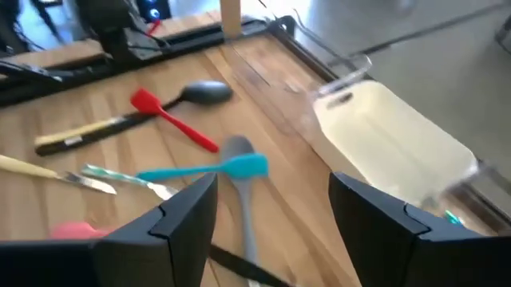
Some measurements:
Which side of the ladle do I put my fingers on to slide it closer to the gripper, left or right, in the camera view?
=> left
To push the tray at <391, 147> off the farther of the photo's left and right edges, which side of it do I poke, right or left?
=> right
